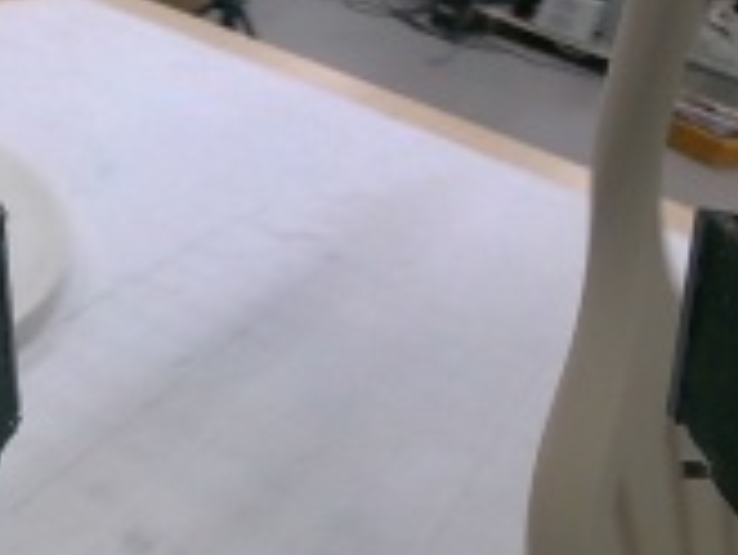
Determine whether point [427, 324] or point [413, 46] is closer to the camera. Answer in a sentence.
That's point [427, 324].
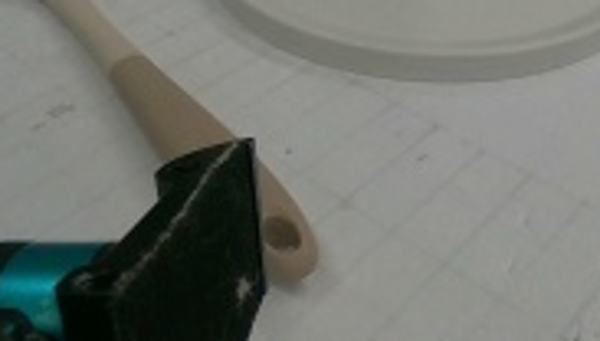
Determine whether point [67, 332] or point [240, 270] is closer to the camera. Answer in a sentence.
That's point [67, 332].
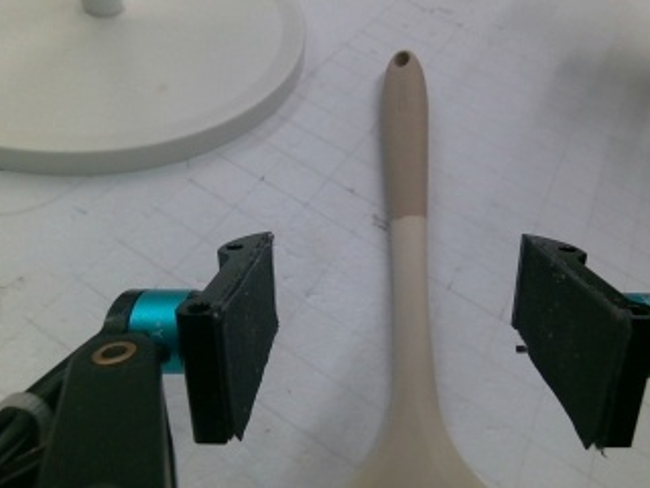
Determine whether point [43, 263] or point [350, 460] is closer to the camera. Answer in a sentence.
That's point [350, 460].
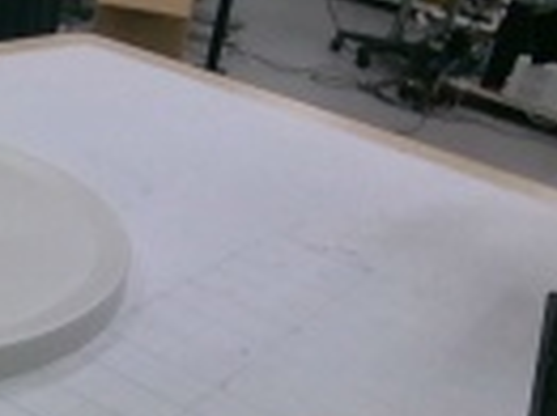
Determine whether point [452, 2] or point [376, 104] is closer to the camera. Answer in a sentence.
That's point [376, 104].
